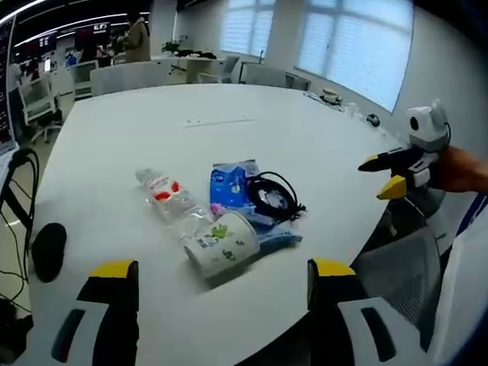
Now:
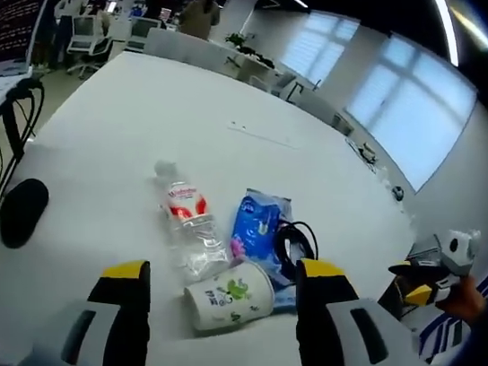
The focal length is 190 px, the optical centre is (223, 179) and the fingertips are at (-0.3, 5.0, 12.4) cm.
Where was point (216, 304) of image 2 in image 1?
[207, 246]
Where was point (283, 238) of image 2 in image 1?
[257, 189]
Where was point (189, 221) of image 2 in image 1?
[169, 198]
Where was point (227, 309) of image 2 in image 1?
[217, 248]
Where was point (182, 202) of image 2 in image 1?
[160, 189]
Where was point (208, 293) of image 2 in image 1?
[199, 241]
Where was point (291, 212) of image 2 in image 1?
[257, 169]
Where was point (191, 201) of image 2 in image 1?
[167, 185]
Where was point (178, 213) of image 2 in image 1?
[160, 198]
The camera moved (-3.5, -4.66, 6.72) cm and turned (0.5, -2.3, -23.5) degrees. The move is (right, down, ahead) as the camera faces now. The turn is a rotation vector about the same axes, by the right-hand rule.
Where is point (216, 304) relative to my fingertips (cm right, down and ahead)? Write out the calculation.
In image 1: (207, 246)
Lens distortion: too large to triangulate
Estimated depth ≈ 14.9 cm
Right of the camera ≈ -0.7 cm
Down from the camera ≈ 11.6 cm
From the fingertips = (right, down, depth) - fingertips = (-0.7, 11.6, 14.9) - (-0.3, 5.0, 12.4) = (-0.4, 6.6, 2.5) cm
Between the fingers? no
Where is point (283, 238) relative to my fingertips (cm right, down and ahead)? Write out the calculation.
In image 1: (257, 189)
Lens distortion: too large to triangulate
Estimated depth ≈ 27.8 cm
Right of the camera ≈ 9.4 cm
Down from the camera ≈ 9.2 cm
From the fingertips = (right, down, depth) - fingertips = (9.4, 9.2, 27.8) - (-0.3, 5.0, 12.4) = (9.7, 4.2, 15.4) cm
Between the fingers? no
